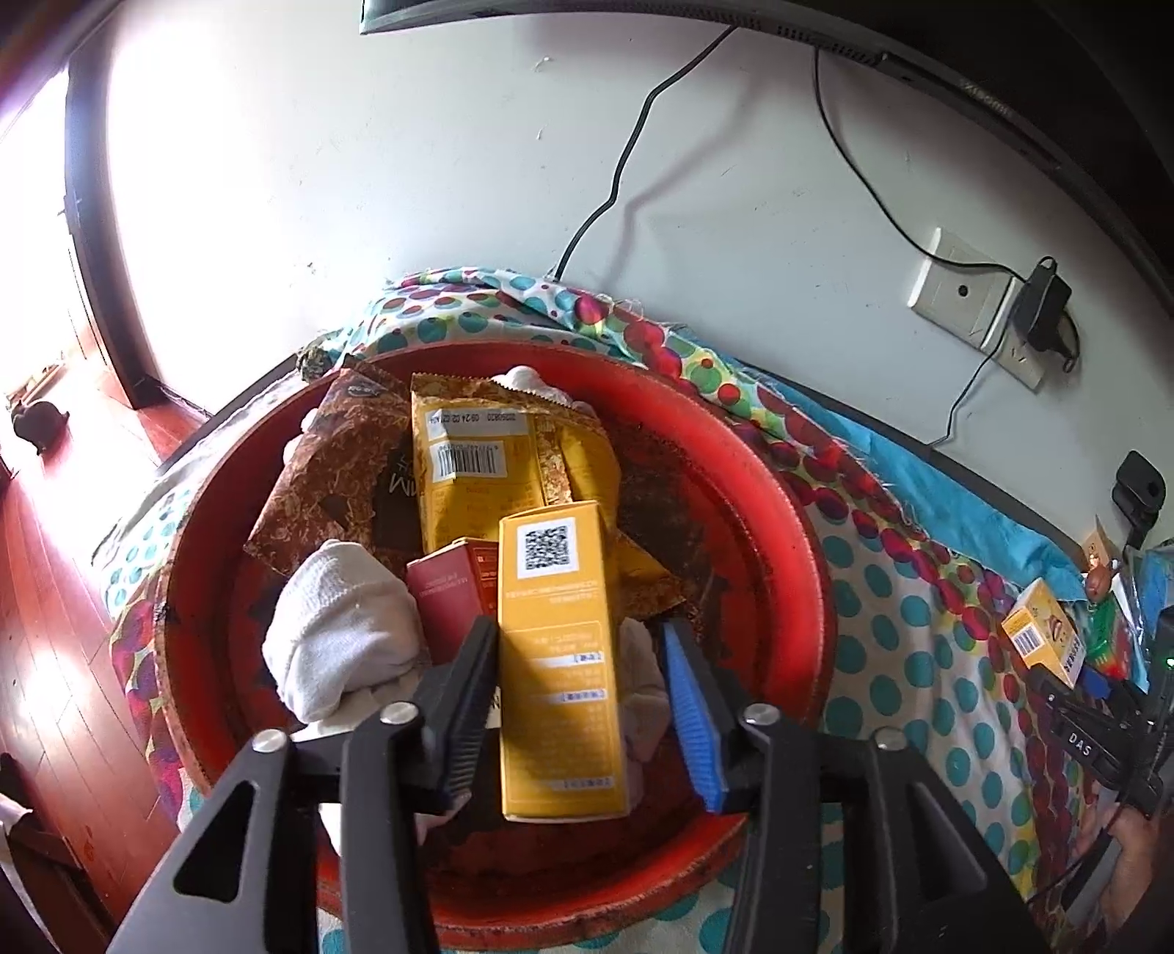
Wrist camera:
**Question:** Jaw opening for the QR code seen at (544,544)?
**Answer:** Roughly 0.017 m.

**Question:** What's the distance from my viewpoint to the red bowl?
**Answer:** Roughly 0.264 m.

**Question:** How far is the small red box from me, looking through this camera?
**Answer:** Roughly 0.140 m.

**Question:** Camera-to-QR code seen at (544,544) range?
**Answer:** Roughly 0.125 m.

